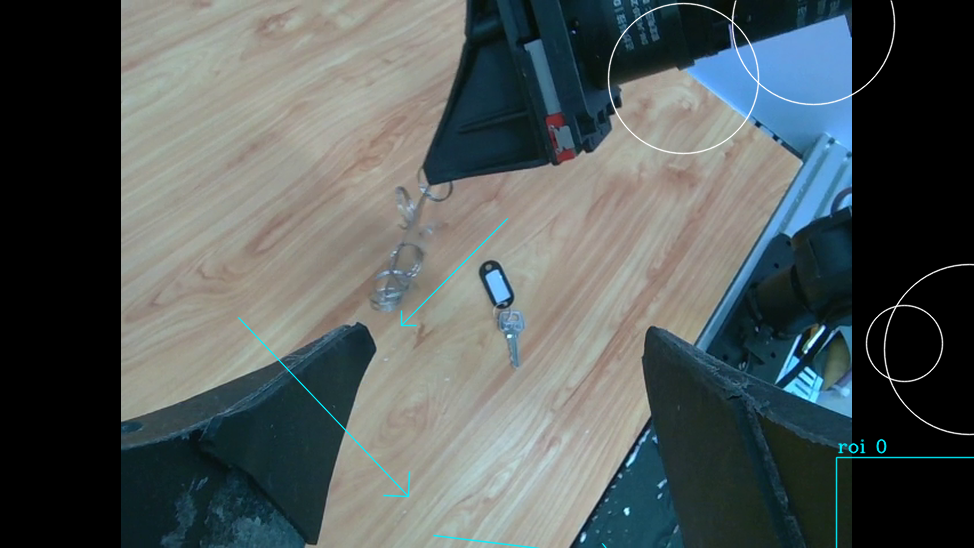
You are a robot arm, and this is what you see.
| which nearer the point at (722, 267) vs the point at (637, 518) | point at (637, 518) |
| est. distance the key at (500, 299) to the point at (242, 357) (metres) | 0.217 |
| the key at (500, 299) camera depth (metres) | 0.451 |
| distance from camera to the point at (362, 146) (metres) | 0.495 |
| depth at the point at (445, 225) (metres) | 0.478 |
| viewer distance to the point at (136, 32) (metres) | 0.496 |
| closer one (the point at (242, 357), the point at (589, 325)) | point at (242, 357) |
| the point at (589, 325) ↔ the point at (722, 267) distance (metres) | 0.179 |
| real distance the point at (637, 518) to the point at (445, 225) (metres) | 0.309 |
